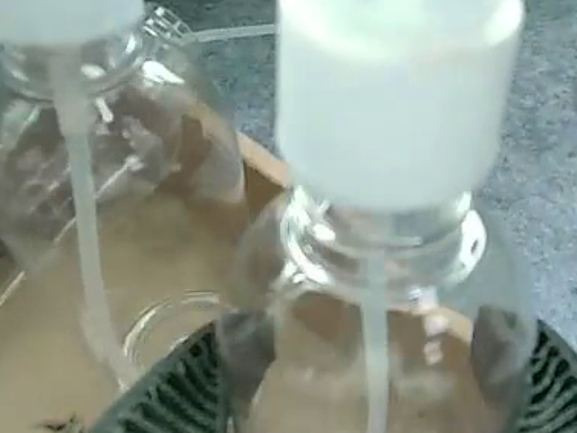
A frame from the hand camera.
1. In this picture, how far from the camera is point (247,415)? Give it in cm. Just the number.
10.5
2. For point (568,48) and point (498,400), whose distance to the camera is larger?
point (568,48)
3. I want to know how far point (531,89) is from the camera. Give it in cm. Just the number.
23.9
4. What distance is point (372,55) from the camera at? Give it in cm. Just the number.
6.1
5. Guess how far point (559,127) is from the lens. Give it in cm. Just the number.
22.6
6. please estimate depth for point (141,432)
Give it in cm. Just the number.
9.0
